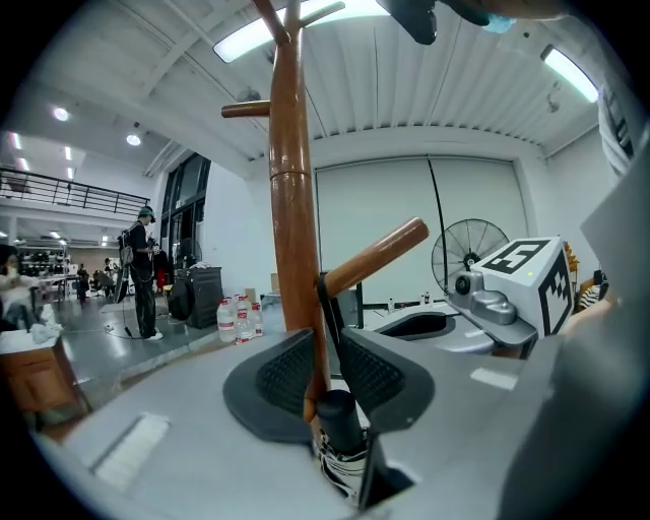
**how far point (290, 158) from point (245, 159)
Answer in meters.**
2.763 m

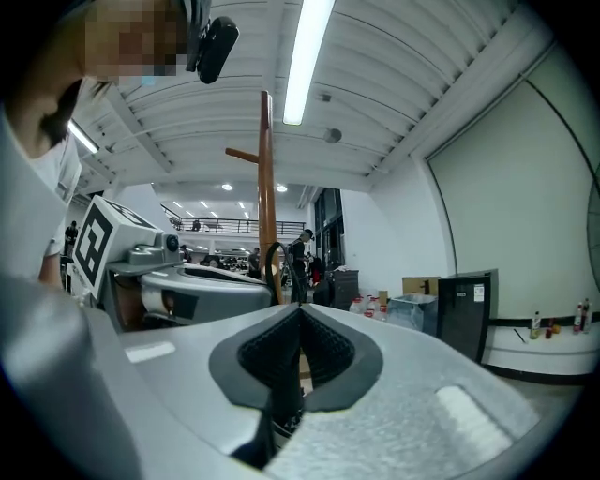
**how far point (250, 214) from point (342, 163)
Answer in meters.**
4.243 m

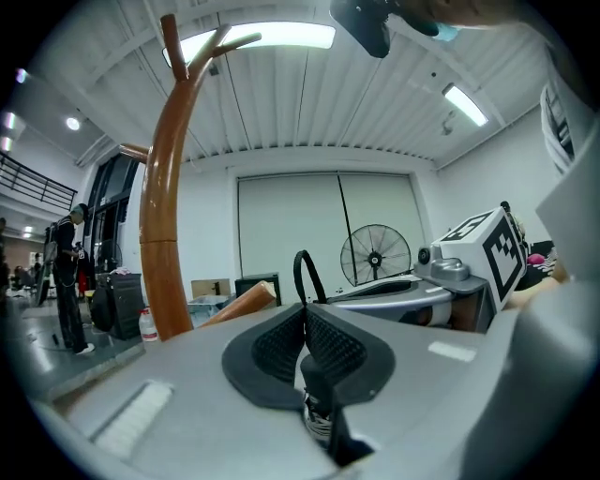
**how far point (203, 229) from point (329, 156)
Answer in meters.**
2.129 m

